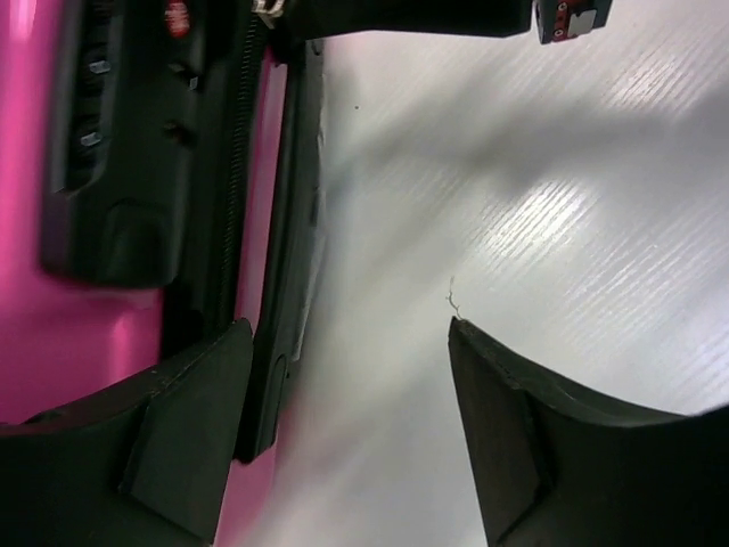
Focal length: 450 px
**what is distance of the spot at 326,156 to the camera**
10.6 in

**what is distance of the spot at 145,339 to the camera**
5.2 in

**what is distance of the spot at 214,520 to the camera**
4.4 in

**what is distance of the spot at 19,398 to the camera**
4.1 in

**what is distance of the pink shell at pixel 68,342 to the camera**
4.4 in

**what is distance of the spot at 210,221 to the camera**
5.8 in

